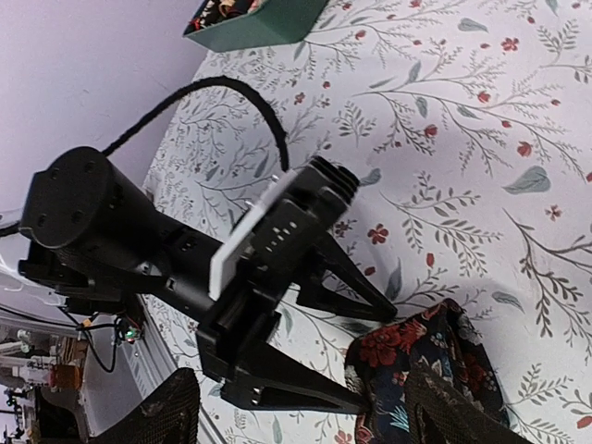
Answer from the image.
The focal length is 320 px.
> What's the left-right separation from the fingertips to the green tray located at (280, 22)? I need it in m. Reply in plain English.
Just about 0.020m left.
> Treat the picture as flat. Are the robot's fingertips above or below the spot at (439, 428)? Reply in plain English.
In the picture, the robot's fingertips are above the spot at (439, 428).
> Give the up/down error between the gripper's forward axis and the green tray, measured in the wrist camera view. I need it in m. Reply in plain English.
Just 0.166m up.
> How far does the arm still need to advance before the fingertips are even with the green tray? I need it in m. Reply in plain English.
0.360m.
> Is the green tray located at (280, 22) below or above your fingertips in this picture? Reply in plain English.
The green tray located at (280, 22) appears above the fingertips in the picture.
